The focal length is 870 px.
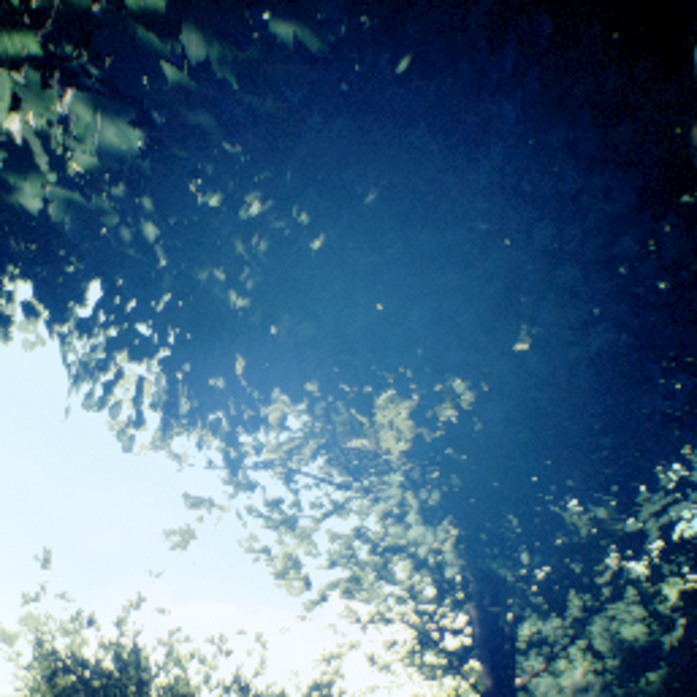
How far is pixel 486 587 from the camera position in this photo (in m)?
25.0

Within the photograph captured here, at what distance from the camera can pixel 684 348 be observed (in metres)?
13.4

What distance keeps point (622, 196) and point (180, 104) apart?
3.80 meters

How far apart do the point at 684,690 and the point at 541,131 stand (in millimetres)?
83515

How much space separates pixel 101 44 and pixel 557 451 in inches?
363

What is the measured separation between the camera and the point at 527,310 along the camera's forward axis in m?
8.52

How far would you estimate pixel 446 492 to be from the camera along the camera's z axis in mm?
12887

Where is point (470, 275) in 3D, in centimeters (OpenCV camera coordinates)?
(113, -66, 924)

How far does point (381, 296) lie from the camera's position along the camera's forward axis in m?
9.30

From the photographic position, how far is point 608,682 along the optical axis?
81087mm

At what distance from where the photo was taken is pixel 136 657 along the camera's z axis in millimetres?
43212

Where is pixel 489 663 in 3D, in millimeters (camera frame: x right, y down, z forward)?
(3746, 8718, 24080)

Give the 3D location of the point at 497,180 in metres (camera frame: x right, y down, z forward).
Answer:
(1.37, -1.59, 9.37)

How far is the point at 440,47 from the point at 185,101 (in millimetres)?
2715

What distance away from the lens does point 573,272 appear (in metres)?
8.27

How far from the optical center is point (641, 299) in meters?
15.3
